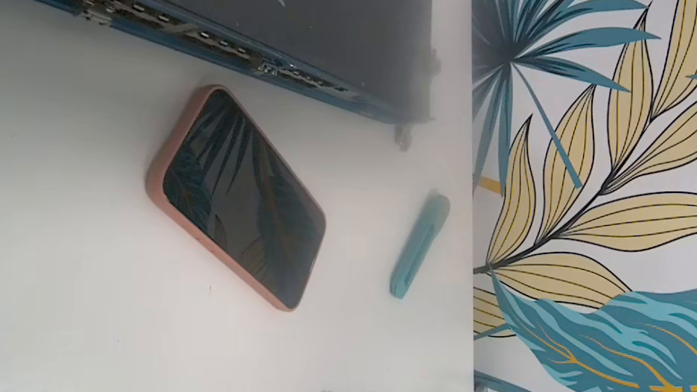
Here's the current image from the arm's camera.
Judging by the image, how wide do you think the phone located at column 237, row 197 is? about 8 cm
